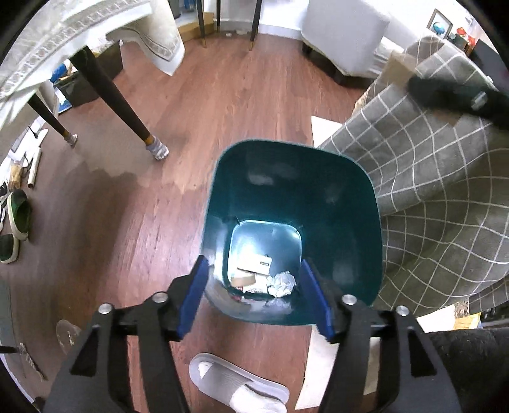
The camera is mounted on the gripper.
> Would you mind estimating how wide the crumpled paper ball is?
approximately 6.7 centimetres
